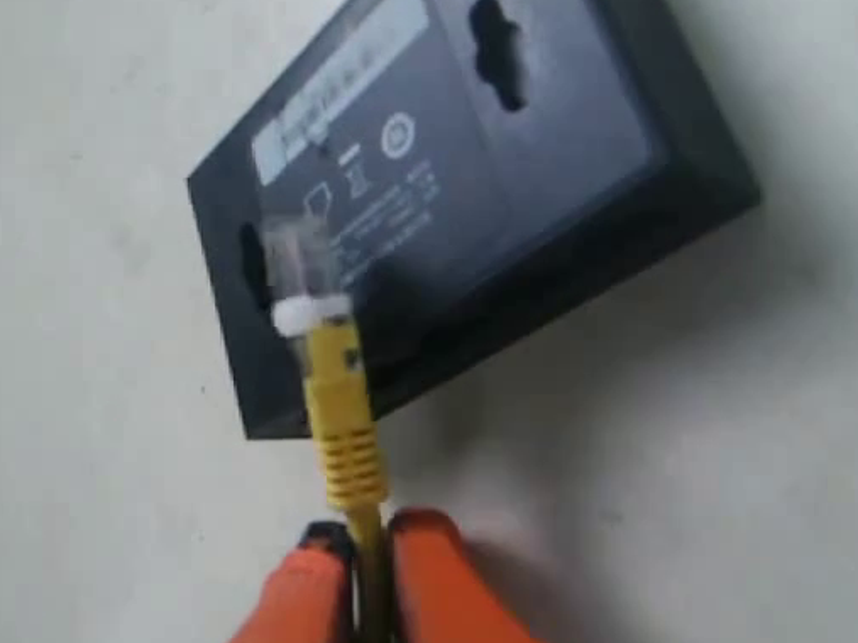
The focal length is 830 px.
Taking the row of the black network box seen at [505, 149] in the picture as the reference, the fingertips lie below it.
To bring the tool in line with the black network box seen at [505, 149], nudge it right.
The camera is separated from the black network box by 10 cm.
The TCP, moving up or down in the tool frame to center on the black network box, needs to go 6 cm up.
